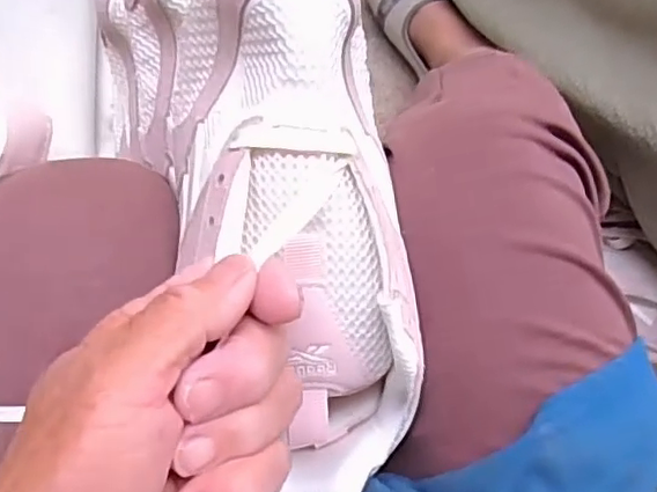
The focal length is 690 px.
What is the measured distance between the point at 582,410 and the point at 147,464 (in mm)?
169

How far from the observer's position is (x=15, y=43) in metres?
0.640

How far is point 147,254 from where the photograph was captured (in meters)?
0.280

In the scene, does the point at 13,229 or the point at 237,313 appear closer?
the point at 237,313

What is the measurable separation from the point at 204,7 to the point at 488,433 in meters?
0.200

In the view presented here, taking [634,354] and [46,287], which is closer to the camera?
[46,287]

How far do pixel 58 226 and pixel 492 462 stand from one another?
19.3 centimetres

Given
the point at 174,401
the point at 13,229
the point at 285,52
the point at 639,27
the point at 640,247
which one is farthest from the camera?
the point at 640,247

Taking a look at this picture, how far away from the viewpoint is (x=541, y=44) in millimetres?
542

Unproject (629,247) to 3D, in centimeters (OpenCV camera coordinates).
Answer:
(24.9, 0.1, 58.5)

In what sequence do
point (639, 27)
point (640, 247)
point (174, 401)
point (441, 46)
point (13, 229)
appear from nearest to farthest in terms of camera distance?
point (174, 401)
point (13, 229)
point (639, 27)
point (640, 247)
point (441, 46)

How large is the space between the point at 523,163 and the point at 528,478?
0.123 metres

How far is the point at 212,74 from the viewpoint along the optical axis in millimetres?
276

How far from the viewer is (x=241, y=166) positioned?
0.810 feet

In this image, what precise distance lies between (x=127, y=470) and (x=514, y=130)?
0.204 meters

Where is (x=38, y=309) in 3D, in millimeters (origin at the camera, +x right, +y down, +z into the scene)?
(-113, 25, 267)

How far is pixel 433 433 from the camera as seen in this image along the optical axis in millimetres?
297

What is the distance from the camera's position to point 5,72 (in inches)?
24.76

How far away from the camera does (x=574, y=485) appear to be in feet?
0.873

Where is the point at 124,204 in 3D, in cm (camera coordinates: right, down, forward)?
(-8.4, -1.7, 28.2)

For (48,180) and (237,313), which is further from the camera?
(48,180)

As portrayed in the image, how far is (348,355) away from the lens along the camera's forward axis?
26.2cm

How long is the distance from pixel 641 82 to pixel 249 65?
0.346 metres
